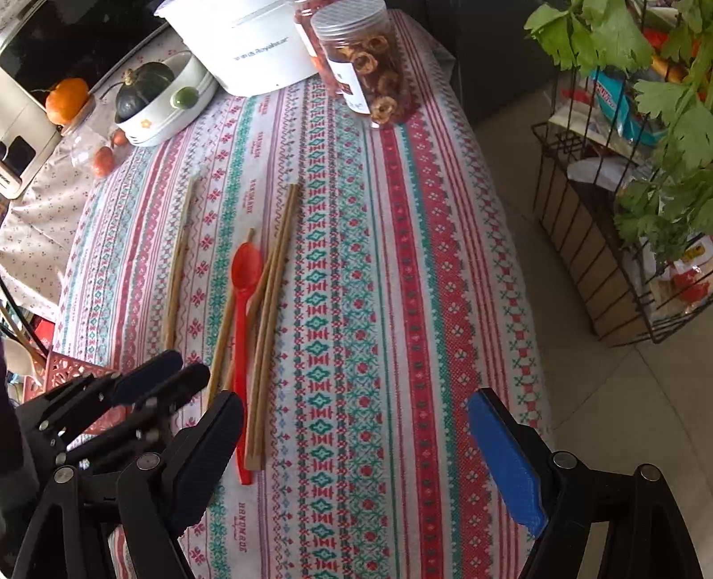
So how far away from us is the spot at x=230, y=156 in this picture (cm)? 33.0 cm.
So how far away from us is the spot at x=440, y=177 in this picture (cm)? 24.3 cm.
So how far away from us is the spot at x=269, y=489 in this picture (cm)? 19.8 cm.
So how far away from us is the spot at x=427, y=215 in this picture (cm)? 23.5 cm.
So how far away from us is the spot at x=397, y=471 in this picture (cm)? 18.1 cm.
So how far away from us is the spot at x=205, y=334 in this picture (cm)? 25.9 cm.
